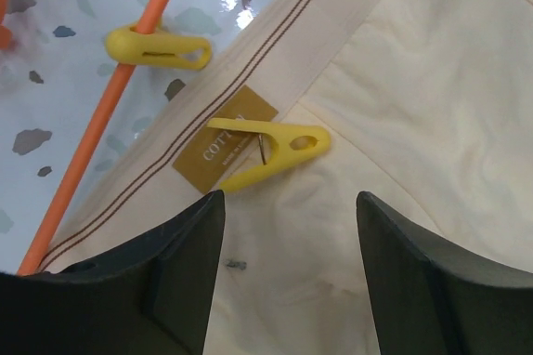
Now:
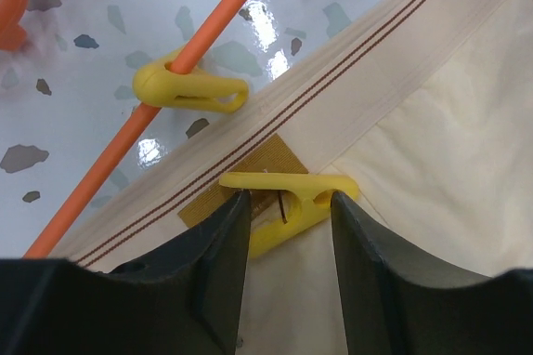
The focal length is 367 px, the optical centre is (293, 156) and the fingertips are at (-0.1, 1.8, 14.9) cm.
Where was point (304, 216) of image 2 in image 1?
[282, 158]
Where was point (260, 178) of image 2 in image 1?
[236, 121]
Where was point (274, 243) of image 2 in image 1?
[257, 177]
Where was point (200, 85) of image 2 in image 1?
[164, 42]
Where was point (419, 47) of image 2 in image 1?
out of view
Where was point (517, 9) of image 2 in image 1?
out of view
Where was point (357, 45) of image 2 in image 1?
out of view
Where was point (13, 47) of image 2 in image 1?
[2, 46]
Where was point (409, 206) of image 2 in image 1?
[370, 127]
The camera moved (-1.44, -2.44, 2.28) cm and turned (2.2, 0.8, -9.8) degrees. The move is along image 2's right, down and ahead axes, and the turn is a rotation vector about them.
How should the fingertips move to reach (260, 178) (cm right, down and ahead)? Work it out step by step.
In image 1: (236, 121)
Lens distortion: small
Without the rotation = (236, 121) rotated by (-2.2, -0.8, 9.8) degrees = (237, 125)
Parallax in y = 125 - 178 = -53 px
Pixels from centre = 125 - 156 = -31 px
Depth = (focal length * move down - pixels from centre * move ahead) / parallax = (367 * (-2.44) - (-31) * 2.28) / (-53) = (-895.48 - (-70.68)) / (-53) = -824.8 / (-53) = 15.6 cm
Right of the camera = (x - centre x) * depth / focal length = (260 - 293) * 15.6 / 367 = -1.4 cm
Down from the camera = (y - centre y) * depth / focal length = (178 - 156) * 15.6 / 367 = 0.9 cm
From the fingertips = (right, down, depth) - fingertips = (-1.4, 0.9, 15.6) - (-0.1, 1.8, 14.9) = (-1.3, -0.9, 0.7) cm
Would closing now pinch that exact spot? maybe
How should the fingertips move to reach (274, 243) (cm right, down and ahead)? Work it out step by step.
In image 1: (257, 177)
Lens distortion: small
Without the rotation = (257, 177) rotated by (-2.2, -0.8, 9.8) degrees = (247, 184)
Parallax in y = 184 - 243 = -59 px
Pixels from centre = 184 - 156 = 28 px
Depth = (focal length * move down - pixels from centre * move ahead) / parallax = (367 * (-2.44) - 28 * 2.28) / (-59) = (-895.48 - 63.84) / (-59) = -959.32 / (-59) = 16.3 cm
Right of the camera = (x - centre x) * depth / focal length = (274 - 293) * 16.3 / 367 = -0.8 cm
Down from the camera = (y - centre y) * depth / focal length = (243 - 156) * 16.3 / 367 = 3.9 cm
From the fingertips = (right, down, depth) - fingertips = (-0.8, 3.9, 16.3) - (-0.1, 1.8, 14.9) = (-0.7, 2.1, 1.4) cm
Would closing now pinch that exact spot? no
